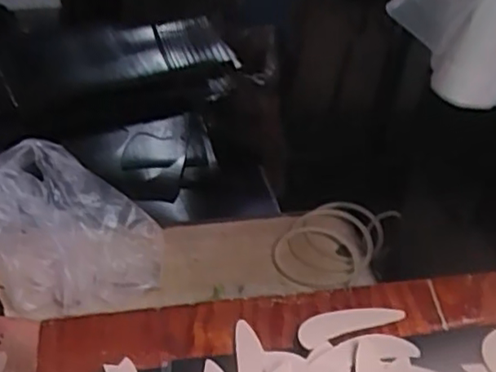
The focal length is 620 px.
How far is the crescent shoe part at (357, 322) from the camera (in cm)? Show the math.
Endpoints: (300, 344), (403, 310)
Physical span ≈ 9.4 cm
Span in pixels = √((403 - 300)² + (344 - 310)²) = 108 px
Distance = focal length · physical span / span in pixels = 620 · 9.4 / 108 = 54.0 cm
